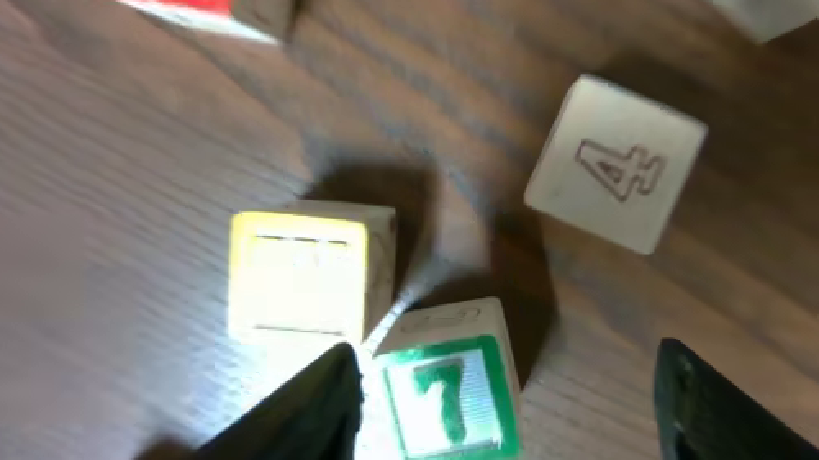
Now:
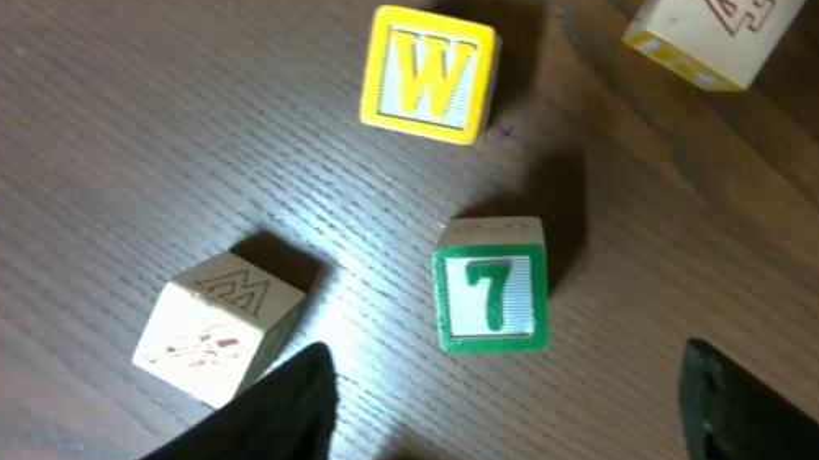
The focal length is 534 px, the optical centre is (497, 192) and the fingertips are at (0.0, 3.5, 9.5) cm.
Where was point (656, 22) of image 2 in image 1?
[536, 197]
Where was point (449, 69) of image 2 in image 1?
[323, 272]
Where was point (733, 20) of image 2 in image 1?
[620, 186]
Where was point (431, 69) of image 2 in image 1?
[304, 274]
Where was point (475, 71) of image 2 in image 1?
[351, 271]
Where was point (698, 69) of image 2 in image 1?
[597, 235]
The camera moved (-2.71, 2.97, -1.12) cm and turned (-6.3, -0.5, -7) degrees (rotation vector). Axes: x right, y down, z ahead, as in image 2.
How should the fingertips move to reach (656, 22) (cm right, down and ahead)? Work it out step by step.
Same point in image 1: (536, 197)
Lens distortion: small
Corrected for the turn = (536, 197) rotated by (6.3, 0.5, 7) degrees = (544, 143)
Shift in y = 143 - 22 = 121 px
Pixels from centre = 143 - 192 = -49 px
Depth = (focal length × move down - pixels from centre × move ahead) / shift = (534 × 2.97 - (-49) × (-1.12)) / 121 = (1585.98 - 54.88) / 121 = 1531.1 / 121 = 12.7 cm
Right of the camera = (x - centre x) × depth / focal length = (656 - 497) × 12.7 / 534 = 3.8 cm
Down from the camera = (y - centre y) × depth / focal length = (22 - 192) × 12.7 / 534 = -4.0 cm
From the fingertips = (right, down, depth) - fingertips = (3.8, -4.0, 12.7) - (0.0, 3.5, 9.5) = (3.8, -7.5, 3.2) cm
Between the fingers? no
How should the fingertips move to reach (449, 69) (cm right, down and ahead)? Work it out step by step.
Same point in image 1: (323, 272)
Lens distortion: small
Corrected for the turn = (323, 272) rotated by (6.3, 0.5, 7) degrees = (325, 192)
Shift in x = 325 - 449 = -124 px
Pixels from centre = 325 - 497 = -172 px
Depth = (focal length × move right - pixels from centre × move ahead) / shift = (534 × (-2.71) - (-172) × (-1.12)) / (-124) = (-1447.14 - 192.64) / (-124) = -1639.78 / (-124) = 13.2 cm
Right of the camera = (x - centre x) × depth / focal length = (449 - 497) × 13.2 / 534 = -1.2 cm
Down from the camera = (y - centre y) × depth / focal length = (69 - 192) × 13.2 / 534 = -3.0 cm
From the fingertips = (right, down, depth) - fingertips = (-1.2, -3.0, 13.2) - (0.0, 3.5, 9.5) = (-1.2, -6.5, 3.7) cm
Between the fingers? no
